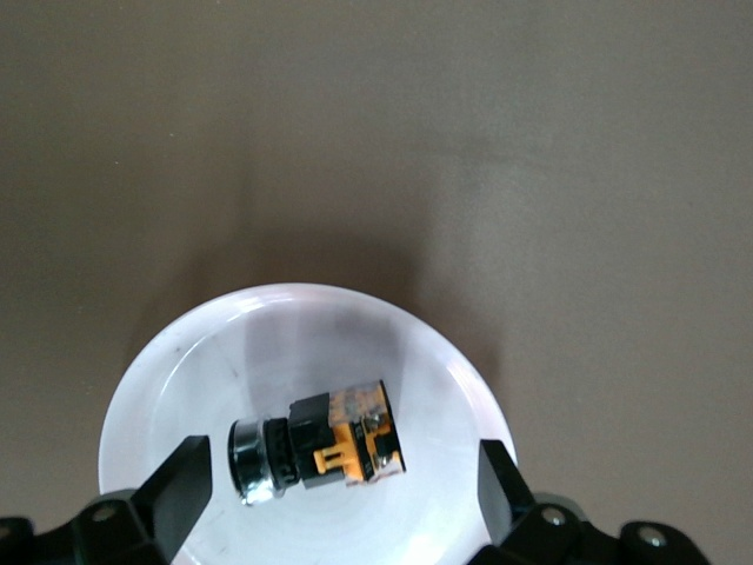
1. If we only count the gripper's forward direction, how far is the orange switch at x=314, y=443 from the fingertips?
Something like 6 millimetres.
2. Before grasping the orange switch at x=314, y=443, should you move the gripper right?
no
